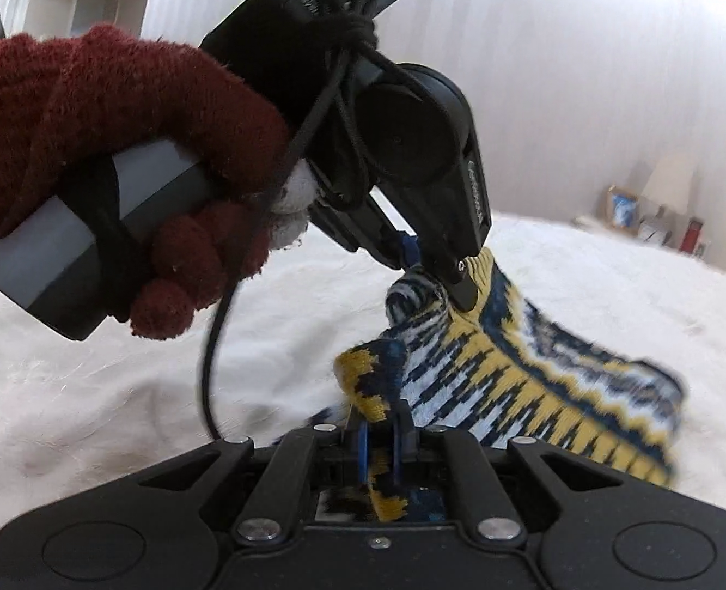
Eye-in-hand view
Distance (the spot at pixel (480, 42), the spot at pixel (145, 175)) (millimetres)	1225
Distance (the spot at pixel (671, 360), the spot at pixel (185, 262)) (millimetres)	418
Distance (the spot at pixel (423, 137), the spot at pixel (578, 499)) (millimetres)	114
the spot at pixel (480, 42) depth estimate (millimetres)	1005
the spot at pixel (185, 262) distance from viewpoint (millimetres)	106
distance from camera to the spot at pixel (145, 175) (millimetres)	98
